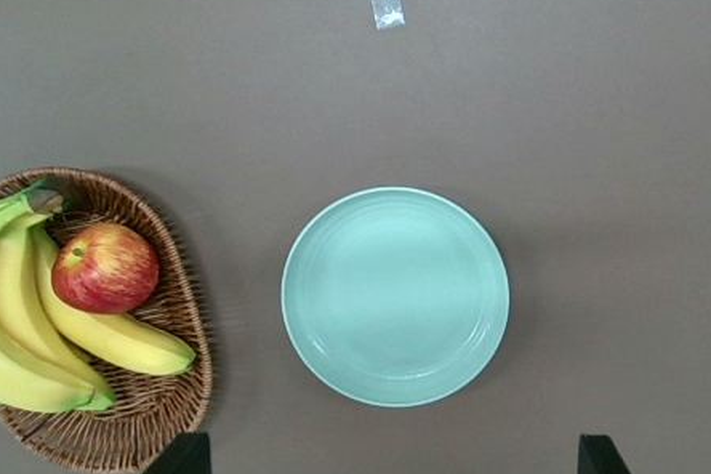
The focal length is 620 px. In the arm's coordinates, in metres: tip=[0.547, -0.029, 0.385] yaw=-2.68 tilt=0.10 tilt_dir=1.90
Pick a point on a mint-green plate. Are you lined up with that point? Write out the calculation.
Mint-green plate: pixel (393, 282)
Where the gripper would land: (429, 204)
Error right in the picture ≈ -0.034 m
Error up in the picture ≈ -0.071 m
Picture right, in the arm's axes = (cos(yaw), sin(yaw)) = (cos(-2.68), sin(-2.68)) = (-0.895, -0.445)
Picture up, in the arm's axes = (-sin(yaw), cos(yaw)) = (0.445, -0.895)
Move = error right · picture right + error up · picture up = -0.034 · (-0.895, -0.445) + (-0.071) · (0.445, -0.895) = (-0.001, 0.079) m
New position = tip + move = (0.547, -0.029) + (-0.001, 0.079) = (0.546, 0.050) m
Distance to move = √((-0.001)² + 0.079²) = 0.079 m
Lined up (within 0.02 m)? 0.079 ≥ 0.02, so no
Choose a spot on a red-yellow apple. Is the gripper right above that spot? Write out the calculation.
Red-yellow apple: pixel (108, 266)
Where the gripper would land: (429, 204)
Error right in the picture ≈ -0.254 m
Error up in the picture ≈ -0.035 m
Picture right, in the arm's axes = (cos(yaw), sin(yaw)) = (cos(-2.68), sin(-2.68)) = (-0.895, -0.445)
Picture up, in the arm's axes = (-sin(yaw), cos(yaw)) = (0.445, -0.895)
Move = error right · picture right + error up · picture up = -0.254 · (-0.895, -0.445) + (-0.035) · (0.445, -0.895) = (0.212, 0.144) m
New position = tip + move = (0.547, -0.029) + (0.212, 0.144) = (0.759, 0.115) m
Distance to move = √(0.212² + 0.144²) = 0.256 m
Lined up (within 0.02 m)? 0.256 ≥ 0.02, so no
